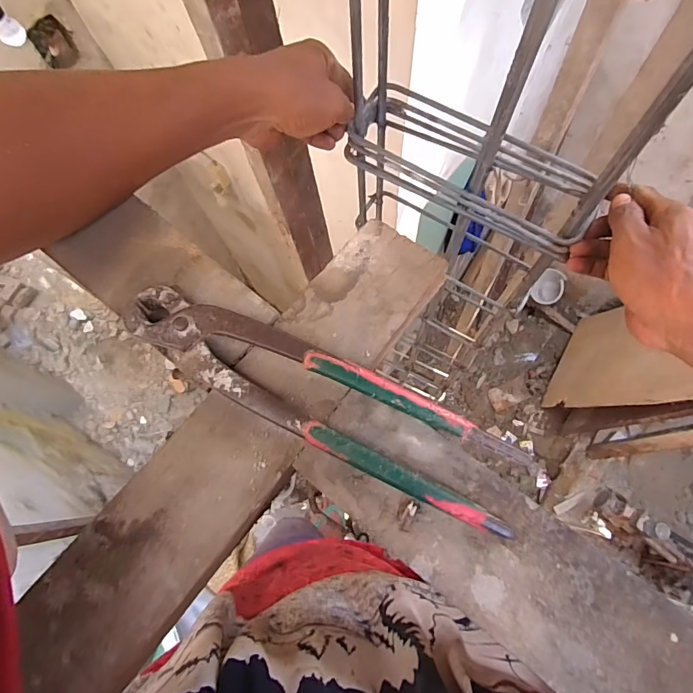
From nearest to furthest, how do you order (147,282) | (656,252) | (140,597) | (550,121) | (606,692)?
(606,692), (140,597), (147,282), (656,252), (550,121)

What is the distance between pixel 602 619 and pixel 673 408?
249.5cm

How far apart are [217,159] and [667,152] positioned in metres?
2.04

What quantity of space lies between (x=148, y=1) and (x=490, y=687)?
1619mm

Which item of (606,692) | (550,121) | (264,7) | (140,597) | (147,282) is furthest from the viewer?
(550,121)

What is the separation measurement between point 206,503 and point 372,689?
126 mm

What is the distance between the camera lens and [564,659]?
0.585 ft

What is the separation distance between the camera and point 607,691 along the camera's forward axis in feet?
0.57

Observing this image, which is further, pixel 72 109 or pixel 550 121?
pixel 550 121

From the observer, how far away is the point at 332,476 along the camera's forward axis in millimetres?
215

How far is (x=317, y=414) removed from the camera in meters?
0.23

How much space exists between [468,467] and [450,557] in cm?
4.1

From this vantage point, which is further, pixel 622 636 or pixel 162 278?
pixel 162 278

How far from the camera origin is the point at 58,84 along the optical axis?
0.657 feet

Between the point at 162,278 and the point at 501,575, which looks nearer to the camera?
the point at 501,575

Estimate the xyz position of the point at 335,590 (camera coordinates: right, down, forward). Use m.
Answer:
(-0.008, 0.196, 0.348)

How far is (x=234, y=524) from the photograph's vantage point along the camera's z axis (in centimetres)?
21.0

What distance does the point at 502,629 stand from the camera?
0.606 feet

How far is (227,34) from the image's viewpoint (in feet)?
1.80

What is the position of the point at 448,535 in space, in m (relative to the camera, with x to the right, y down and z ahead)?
(0.048, 0.089, 0.200)

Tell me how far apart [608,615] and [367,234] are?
22.7 centimetres

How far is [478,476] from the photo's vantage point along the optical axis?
8.19 inches

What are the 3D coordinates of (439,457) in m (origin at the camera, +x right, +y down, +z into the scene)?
(0.047, 0.056, 0.213)
